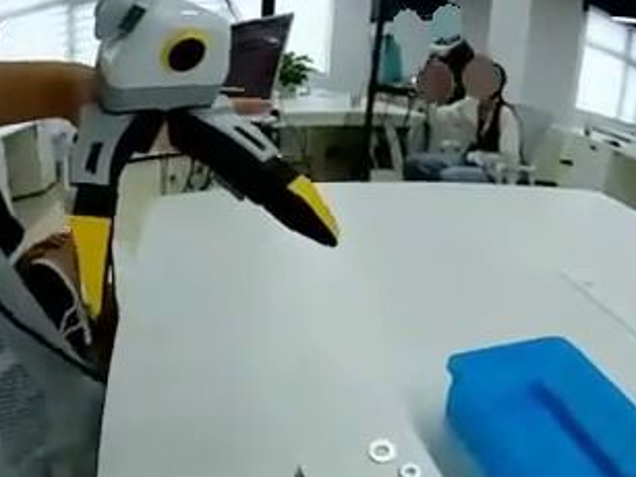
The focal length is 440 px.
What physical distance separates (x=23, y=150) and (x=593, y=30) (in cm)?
620.7

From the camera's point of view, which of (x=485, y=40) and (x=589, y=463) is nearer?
(x=589, y=463)

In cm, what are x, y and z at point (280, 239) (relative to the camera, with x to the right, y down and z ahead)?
(-5.3, 0.1, 62.6)

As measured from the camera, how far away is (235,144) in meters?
0.264

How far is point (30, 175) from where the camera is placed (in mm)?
3420

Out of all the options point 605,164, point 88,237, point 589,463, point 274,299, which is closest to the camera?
point 88,237

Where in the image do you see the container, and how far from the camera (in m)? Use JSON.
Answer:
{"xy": [566, 442], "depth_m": 0.274}

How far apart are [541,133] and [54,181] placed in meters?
4.237

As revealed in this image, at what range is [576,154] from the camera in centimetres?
301.5

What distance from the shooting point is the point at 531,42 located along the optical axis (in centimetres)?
360.3

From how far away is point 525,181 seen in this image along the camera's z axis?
2.262 m

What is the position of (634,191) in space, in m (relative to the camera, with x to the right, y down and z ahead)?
(2.248, -0.455, 2.574)

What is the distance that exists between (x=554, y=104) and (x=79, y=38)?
15.727ft

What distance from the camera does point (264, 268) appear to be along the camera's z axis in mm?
541

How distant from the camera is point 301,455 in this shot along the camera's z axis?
0.907 feet

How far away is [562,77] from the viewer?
382.7 centimetres

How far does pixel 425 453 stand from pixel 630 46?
629.3 centimetres

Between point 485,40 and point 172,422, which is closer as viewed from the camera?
point 172,422
